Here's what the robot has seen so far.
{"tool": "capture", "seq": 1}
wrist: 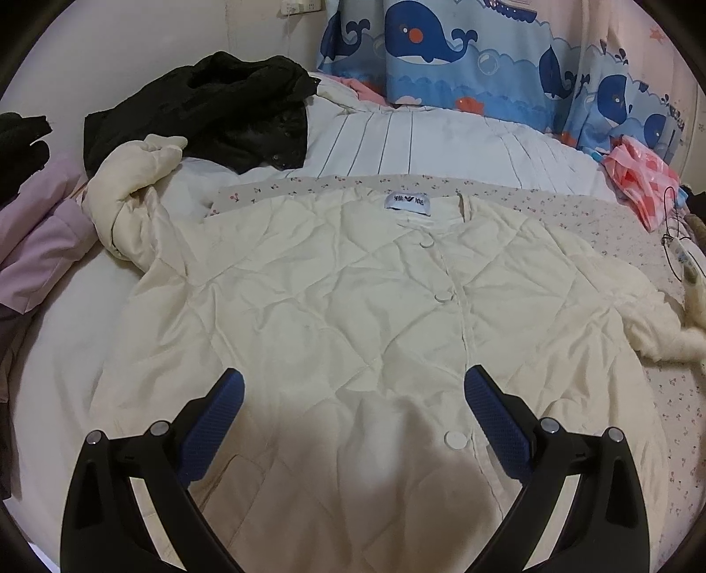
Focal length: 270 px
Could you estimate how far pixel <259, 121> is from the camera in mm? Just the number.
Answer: 432
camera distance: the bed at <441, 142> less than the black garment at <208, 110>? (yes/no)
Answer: no
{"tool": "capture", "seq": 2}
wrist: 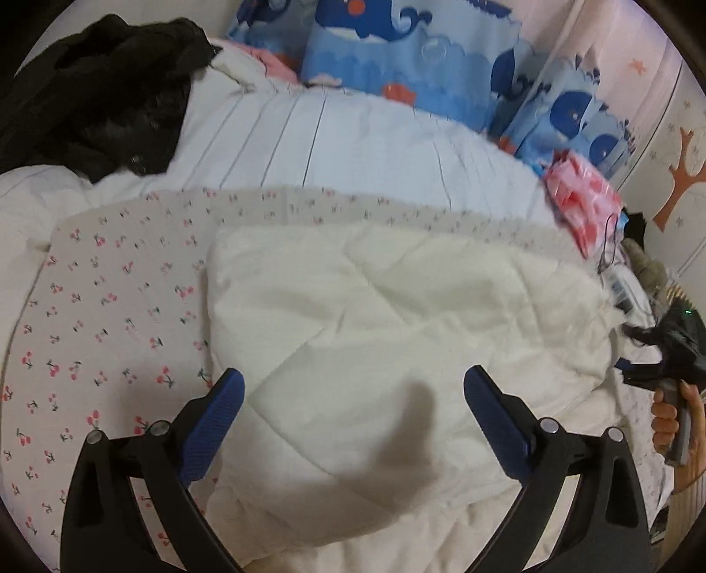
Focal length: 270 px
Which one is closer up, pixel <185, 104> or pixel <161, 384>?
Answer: pixel <161, 384>
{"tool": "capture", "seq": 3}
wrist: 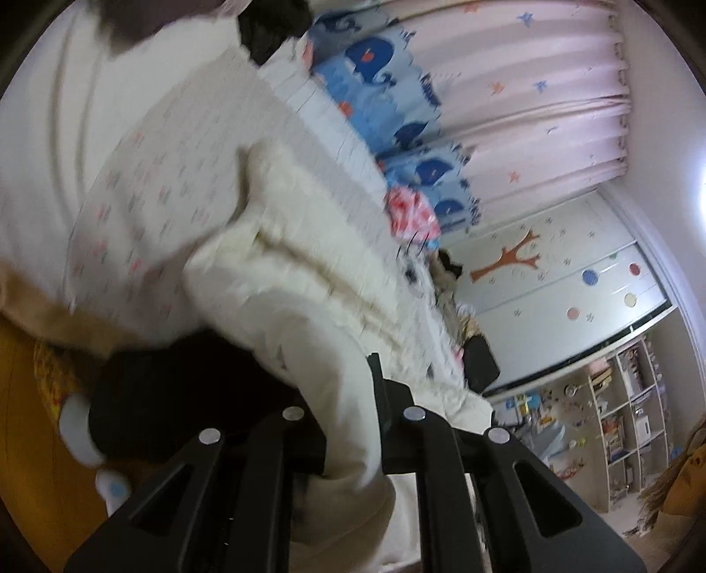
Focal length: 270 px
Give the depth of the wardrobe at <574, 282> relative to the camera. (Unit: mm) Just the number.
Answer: 1492
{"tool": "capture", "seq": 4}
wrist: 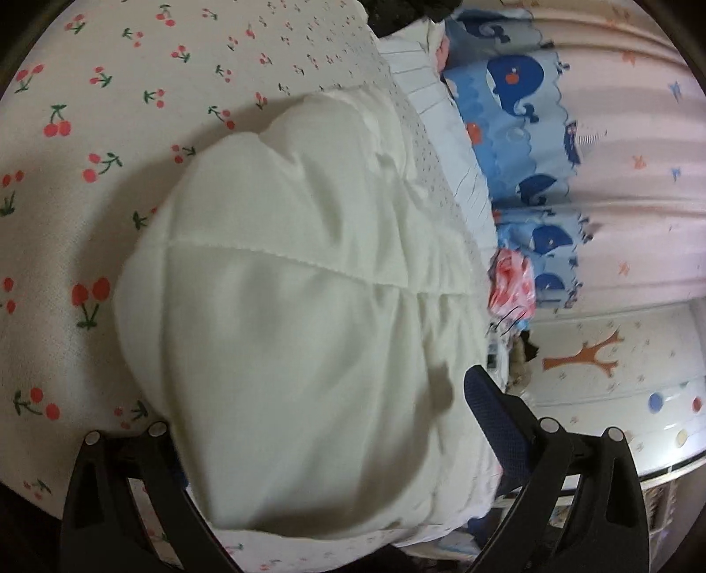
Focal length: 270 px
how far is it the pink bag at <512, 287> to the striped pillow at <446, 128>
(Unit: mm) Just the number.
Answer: 624
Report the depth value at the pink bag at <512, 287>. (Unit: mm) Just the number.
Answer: 905
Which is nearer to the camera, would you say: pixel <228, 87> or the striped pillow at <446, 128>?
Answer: pixel <228, 87>
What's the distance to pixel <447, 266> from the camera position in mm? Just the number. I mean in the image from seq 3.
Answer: 1978
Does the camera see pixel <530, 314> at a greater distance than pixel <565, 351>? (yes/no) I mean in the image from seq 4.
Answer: no
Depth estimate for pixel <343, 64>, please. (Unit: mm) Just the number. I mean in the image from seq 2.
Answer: 496
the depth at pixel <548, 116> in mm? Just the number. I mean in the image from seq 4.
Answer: 648
